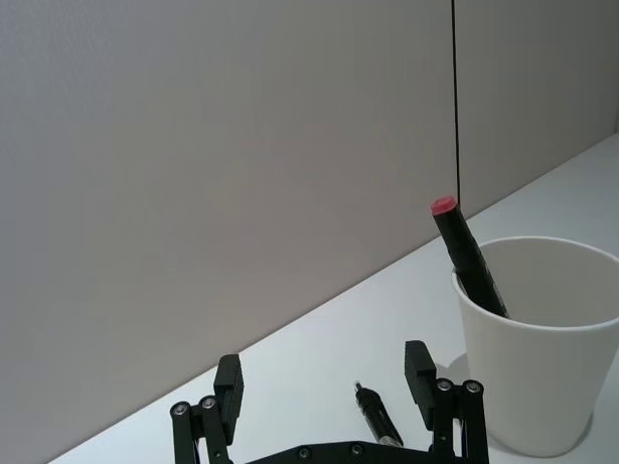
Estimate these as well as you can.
(1) Distance of the spot at pixel (403, 338) from the lens, in metres?
Solution: approximately 0.364 metres
(2) Give me the range from the camera to the cup at (543, 346). (in metres)
Solution: approximately 0.192 metres
(3) Depth to the spot at pixel (0, 169), please. (in metres)
Solution: approximately 0.237 metres
(4) Would you say the spot at pixel (126, 71) sits under 0.5 metres away from the camera? (yes/no)
Solution: yes
(5) The spot at pixel (250, 402) is how far from the camera, in metres?
Solution: approximately 0.326 metres
(6) What's the distance to the spot at pixel (70, 221) from the camera position, in metres?
Solution: approximately 0.266 metres
